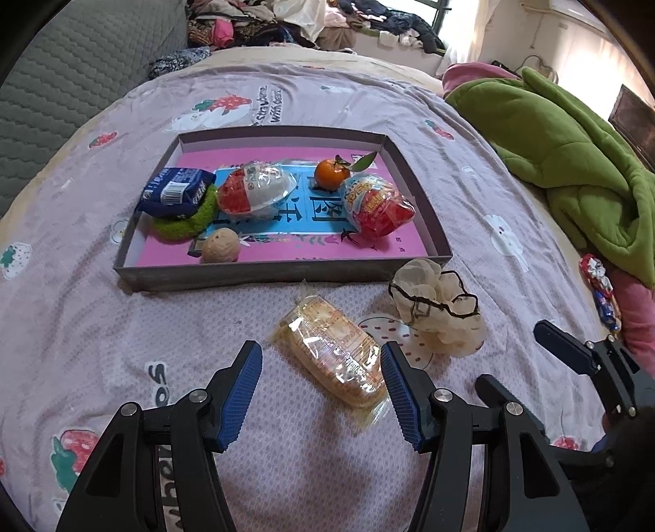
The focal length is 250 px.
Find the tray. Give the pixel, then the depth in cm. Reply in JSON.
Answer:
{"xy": [283, 272], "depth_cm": 19.2}

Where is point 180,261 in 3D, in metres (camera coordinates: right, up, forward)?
(-0.129, 0.017, 0.202)

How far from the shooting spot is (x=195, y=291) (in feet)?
0.624

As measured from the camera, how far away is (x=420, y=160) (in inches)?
13.71

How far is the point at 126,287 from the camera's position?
177mm

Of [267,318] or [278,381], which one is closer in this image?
[278,381]

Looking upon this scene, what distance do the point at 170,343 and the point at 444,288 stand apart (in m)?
0.214

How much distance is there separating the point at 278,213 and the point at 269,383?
16.0 cm

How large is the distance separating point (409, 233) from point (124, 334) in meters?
0.286

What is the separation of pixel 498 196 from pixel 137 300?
518 mm

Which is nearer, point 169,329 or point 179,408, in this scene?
point 179,408

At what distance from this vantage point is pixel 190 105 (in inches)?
14.44

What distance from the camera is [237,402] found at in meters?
0.080

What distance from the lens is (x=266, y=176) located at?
0.644 ft

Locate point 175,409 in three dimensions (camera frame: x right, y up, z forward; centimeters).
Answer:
(-4.8, -4.2, 6.4)

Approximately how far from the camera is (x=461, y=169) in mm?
361

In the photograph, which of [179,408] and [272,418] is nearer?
[179,408]

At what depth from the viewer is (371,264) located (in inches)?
7.78
